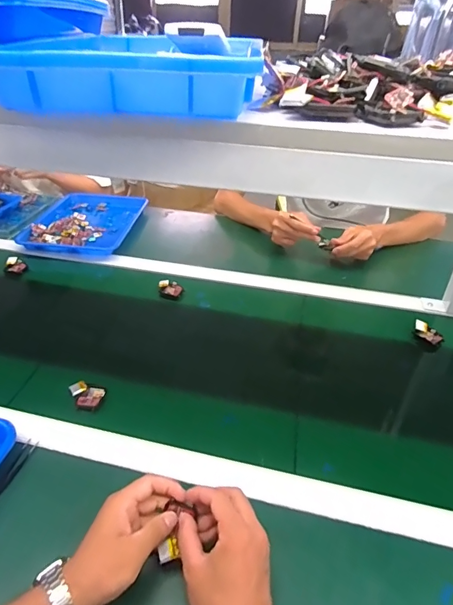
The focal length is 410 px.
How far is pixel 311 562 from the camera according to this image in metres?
0.460

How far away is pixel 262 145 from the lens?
11.88 inches

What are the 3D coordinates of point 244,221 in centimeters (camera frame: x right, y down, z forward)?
(4.4, -21.5, 104.0)

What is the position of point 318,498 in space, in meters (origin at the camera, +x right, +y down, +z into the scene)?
(0.107, 0.225, 0.511)

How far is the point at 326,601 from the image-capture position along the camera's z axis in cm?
43.5

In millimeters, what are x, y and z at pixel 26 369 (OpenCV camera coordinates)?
(-314, 101, 644)

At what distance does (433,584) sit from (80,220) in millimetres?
941

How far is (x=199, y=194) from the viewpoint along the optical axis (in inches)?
96.83

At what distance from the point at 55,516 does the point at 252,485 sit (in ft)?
0.794

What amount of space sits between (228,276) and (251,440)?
382 mm

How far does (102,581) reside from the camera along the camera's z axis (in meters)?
0.378

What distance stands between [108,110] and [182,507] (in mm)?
384

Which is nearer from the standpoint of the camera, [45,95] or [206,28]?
[45,95]

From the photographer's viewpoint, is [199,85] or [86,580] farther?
[86,580]

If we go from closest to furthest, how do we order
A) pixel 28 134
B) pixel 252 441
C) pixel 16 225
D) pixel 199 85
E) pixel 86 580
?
1. pixel 199 85
2. pixel 28 134
3. pixel 86 580
4. pixel 252 441
5. pixel 16 225

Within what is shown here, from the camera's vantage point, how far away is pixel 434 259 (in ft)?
3.430

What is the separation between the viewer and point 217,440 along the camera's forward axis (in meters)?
0.577

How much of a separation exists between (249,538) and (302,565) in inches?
4.57

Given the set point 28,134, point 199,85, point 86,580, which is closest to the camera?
point 199,85

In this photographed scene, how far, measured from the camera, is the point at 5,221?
1.010 metres

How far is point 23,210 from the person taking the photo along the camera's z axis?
106.6cm

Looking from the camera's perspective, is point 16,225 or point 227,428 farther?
point 16,225

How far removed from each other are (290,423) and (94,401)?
0.277 m
